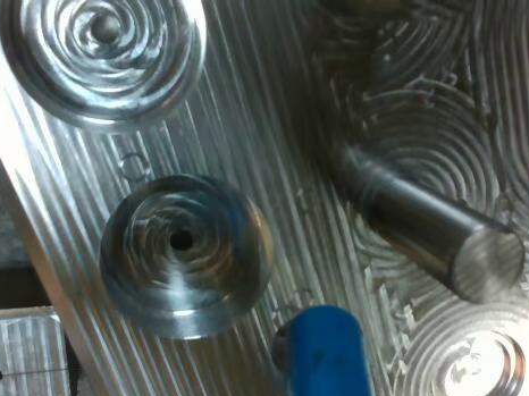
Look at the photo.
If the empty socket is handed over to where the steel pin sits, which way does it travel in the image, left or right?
right
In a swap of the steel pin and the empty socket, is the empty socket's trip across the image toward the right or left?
right
